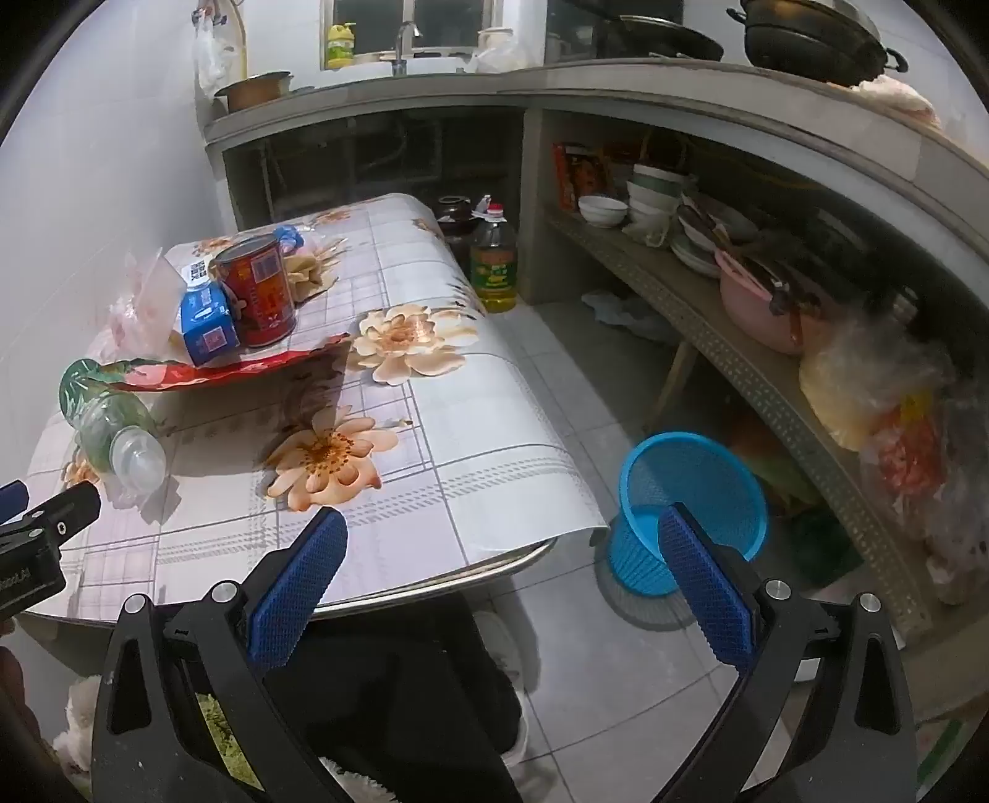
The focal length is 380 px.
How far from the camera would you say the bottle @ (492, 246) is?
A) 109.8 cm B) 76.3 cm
A) 109.8 cm
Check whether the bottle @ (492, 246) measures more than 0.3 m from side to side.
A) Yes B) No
B) No
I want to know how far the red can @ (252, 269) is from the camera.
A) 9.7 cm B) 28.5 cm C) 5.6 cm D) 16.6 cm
B) 28.5 cm
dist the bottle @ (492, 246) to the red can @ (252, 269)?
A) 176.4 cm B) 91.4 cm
B) 91.4 cm
